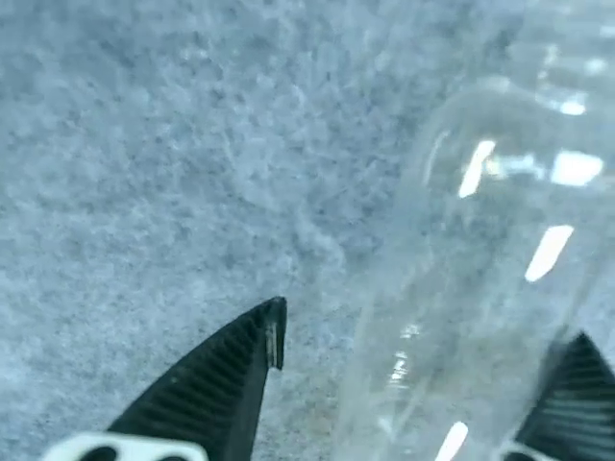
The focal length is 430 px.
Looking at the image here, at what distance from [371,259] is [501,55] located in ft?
0.180

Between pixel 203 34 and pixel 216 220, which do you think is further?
pixel 216 220

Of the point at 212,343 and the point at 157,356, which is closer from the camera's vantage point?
the point at 212,343

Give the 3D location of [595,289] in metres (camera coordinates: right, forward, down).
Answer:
(0.070, 0.110, 0.015)

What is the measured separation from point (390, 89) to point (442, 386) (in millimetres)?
89

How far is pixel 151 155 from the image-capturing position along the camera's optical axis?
0.105 m

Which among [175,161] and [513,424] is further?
[513,424]

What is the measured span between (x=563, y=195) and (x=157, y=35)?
3.80 inches

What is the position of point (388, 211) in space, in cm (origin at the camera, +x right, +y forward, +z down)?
(1.7, 10.6, -0.5)

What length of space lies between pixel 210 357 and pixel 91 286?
52mm

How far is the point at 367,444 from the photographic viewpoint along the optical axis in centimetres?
14.7

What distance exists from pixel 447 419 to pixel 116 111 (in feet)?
0.422

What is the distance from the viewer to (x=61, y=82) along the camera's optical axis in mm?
99

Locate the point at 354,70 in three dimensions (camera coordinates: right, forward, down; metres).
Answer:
(0.008, 0.092, -0.034)

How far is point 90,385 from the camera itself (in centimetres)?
14.5

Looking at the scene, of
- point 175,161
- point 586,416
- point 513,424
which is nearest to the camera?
point 586,416

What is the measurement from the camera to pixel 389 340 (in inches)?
4.90

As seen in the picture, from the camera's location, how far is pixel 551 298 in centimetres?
11.3

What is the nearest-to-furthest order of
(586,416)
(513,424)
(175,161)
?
(586,416) → (175,161) → (513,424)

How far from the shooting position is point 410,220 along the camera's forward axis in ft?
0.350

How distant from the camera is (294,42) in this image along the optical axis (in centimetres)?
9.0

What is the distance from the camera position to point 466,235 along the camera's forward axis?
0.107m

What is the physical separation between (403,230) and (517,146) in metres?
0.032
